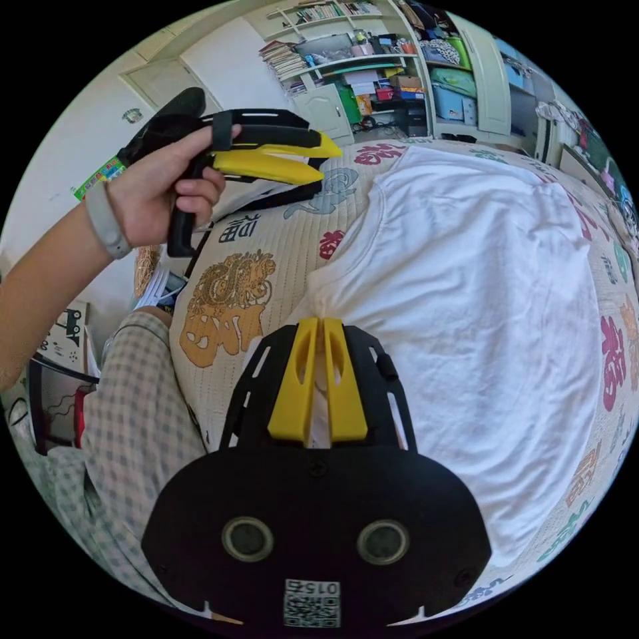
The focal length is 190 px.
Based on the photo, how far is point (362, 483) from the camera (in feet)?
0.13

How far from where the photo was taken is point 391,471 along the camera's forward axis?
4.2cm

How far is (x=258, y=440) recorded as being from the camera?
56mm

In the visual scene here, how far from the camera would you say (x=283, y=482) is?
0.131 feet

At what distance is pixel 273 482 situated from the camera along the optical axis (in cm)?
4.0

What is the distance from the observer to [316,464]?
46 millimetres

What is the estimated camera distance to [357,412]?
6.5 centimetres

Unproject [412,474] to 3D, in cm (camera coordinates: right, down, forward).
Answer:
(2.8, 4.4, 4.0)

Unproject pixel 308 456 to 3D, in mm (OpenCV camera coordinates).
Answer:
(-2, 39, 47)

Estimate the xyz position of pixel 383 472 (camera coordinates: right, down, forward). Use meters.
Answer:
(0.019, 0.043, 0.042)

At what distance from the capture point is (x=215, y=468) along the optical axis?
1.62 inches

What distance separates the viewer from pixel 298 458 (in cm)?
4.6
